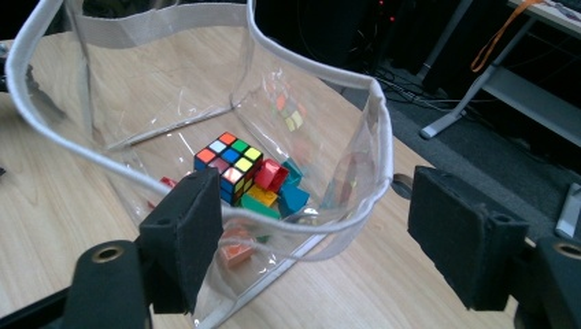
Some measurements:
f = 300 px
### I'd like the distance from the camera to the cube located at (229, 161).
31.9 cm

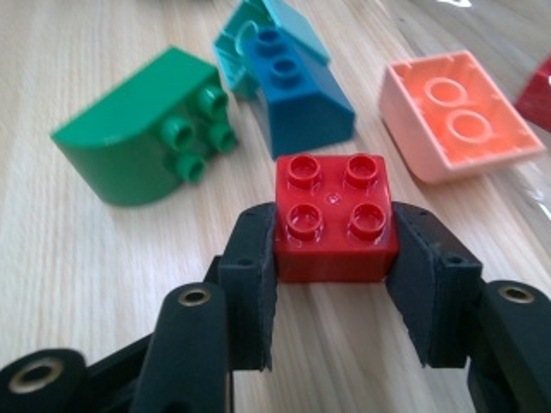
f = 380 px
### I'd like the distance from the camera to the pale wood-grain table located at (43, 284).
11.7 cm

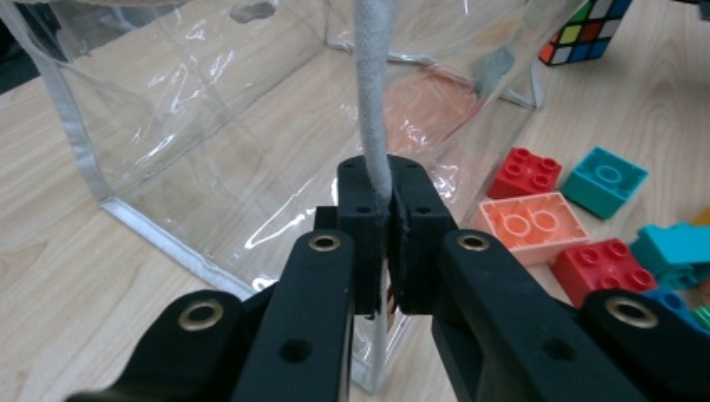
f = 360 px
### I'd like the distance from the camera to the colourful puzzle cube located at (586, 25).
31.5 cm

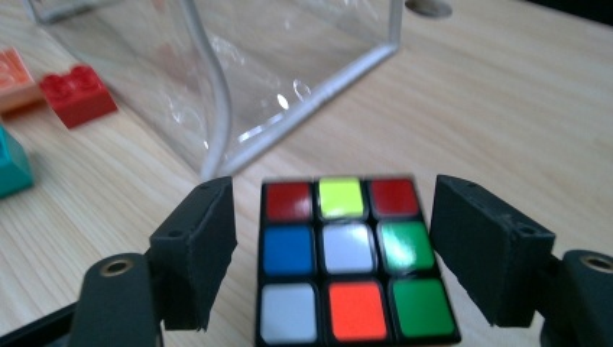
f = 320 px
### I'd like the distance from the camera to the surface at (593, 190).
18.9 cm

